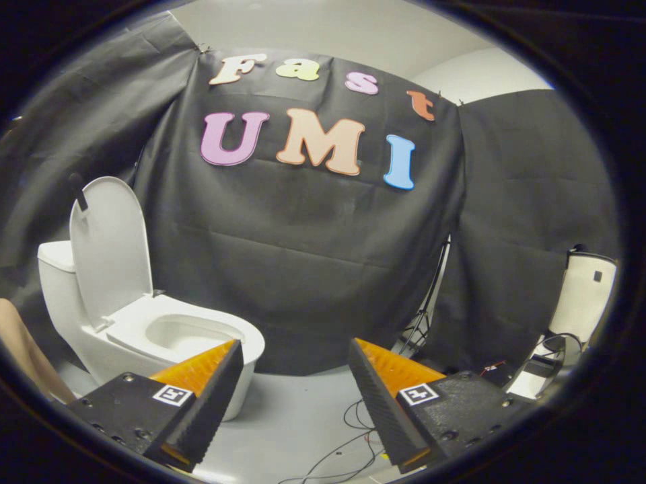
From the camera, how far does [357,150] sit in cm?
79.6

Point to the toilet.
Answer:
(136,336)

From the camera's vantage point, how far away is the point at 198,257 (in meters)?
0.704

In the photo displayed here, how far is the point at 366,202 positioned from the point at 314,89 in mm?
631

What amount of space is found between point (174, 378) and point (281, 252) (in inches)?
27.49

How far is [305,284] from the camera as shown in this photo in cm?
79.9

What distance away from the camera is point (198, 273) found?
70.5 centimetres

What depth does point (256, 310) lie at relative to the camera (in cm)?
76.9

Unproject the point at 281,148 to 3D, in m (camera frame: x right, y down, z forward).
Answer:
(-0.146, -0.398, 0.725)

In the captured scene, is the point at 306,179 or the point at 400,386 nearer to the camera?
the point at 400,386

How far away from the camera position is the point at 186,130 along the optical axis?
0.614m

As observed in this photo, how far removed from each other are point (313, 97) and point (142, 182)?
80.3 centimetres

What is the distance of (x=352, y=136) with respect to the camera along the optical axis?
78.4cm

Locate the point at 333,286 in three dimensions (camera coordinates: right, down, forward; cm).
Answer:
(4.2, 19.5, 82.4)

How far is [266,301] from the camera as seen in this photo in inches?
30.40

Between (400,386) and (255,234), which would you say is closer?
(400,386)

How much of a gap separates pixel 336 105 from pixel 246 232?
71.3 centimetres
